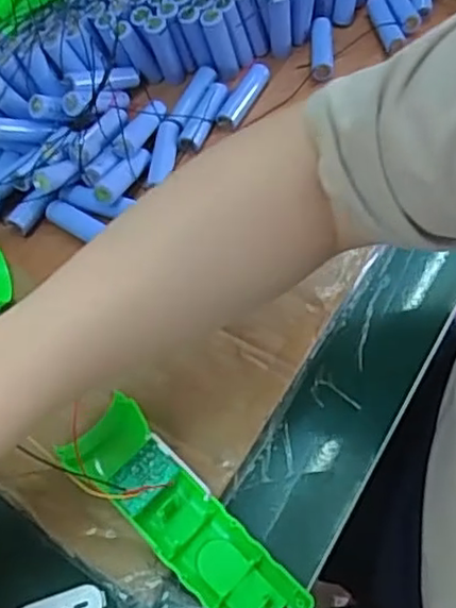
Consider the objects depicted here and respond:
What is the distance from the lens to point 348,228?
357mm

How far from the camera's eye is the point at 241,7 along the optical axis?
54.3cm

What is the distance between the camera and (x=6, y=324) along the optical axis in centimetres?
31.7

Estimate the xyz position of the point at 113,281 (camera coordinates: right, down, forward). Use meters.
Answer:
(-0.053, -0.011, 0.318)

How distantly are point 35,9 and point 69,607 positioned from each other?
45.2cm

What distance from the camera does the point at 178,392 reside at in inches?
17.40

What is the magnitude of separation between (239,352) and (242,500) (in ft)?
0.308

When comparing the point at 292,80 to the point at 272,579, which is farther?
the point at 292,80

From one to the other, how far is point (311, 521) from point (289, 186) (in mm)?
199

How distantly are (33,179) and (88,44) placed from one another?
0.428 feet

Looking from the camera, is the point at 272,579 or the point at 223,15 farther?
the point at 223,15

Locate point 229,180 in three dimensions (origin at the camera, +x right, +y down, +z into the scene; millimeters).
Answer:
(1, -61, 337)

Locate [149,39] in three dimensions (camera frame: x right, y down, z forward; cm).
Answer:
(-6.4, -21.4, 54.9)

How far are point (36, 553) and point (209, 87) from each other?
1.221 ft

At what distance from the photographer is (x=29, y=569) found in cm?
40.6

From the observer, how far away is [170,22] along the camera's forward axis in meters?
0.537

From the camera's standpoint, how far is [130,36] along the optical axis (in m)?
0.546

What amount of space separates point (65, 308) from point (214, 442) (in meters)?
0.156

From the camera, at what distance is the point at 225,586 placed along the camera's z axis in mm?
376

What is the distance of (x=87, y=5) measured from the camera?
555mm

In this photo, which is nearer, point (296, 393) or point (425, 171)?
point (425, 171)

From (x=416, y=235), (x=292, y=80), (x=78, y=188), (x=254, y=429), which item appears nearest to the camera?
(x=416, y=235)

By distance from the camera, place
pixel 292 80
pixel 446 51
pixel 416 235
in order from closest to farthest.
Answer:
pixel 446 51
pixel 416 235
pixel 292 80
